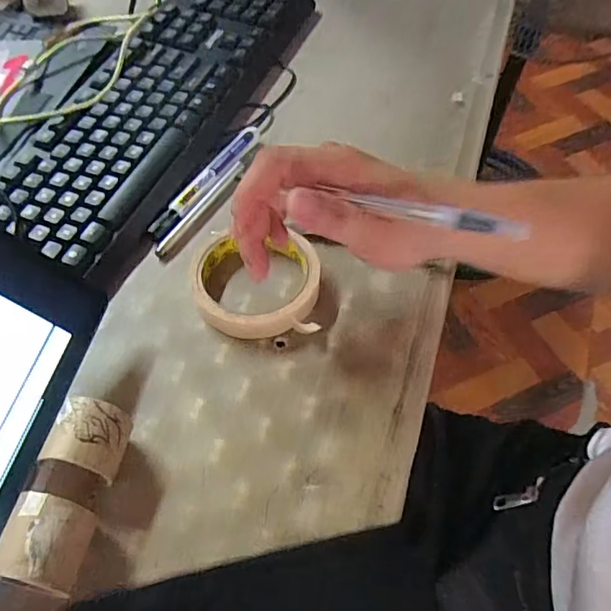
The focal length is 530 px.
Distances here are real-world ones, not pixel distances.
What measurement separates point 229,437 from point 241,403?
25mm

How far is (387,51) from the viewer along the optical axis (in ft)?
1.96

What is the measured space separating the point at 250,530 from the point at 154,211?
0.850 ft

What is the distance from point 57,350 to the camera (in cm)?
30.9

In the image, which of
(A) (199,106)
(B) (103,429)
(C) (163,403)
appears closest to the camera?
(B) (103,429)

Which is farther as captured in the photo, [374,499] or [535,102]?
[535,102]

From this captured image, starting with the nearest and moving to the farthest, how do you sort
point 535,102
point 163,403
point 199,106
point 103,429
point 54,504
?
point 54,504, point 103,429, point 163,403, point 199,106, point 535,102

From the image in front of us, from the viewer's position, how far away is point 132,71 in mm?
498

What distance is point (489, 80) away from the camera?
1.800ft

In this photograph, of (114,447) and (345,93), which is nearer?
(114,447)

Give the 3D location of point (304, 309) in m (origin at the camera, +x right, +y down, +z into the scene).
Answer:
(-0.002, 0.005, 0.365)

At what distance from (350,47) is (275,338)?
361 millimetres

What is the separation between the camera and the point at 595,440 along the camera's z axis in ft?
1.59

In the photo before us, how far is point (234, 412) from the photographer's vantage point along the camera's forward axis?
334 millimetres

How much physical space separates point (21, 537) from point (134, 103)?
0.37 m

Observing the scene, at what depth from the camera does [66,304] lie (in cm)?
32.1

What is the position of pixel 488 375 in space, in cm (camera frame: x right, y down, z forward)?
(38.9, 15.7, 118.4)

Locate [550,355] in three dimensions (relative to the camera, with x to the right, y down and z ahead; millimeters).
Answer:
(518, 114, 1195)

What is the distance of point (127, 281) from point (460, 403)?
0.93 m

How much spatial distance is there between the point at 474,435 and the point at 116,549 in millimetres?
364

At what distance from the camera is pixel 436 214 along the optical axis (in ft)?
0.87

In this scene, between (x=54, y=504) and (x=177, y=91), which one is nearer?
(x=54, y=504)

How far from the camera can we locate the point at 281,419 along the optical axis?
0.33 metres
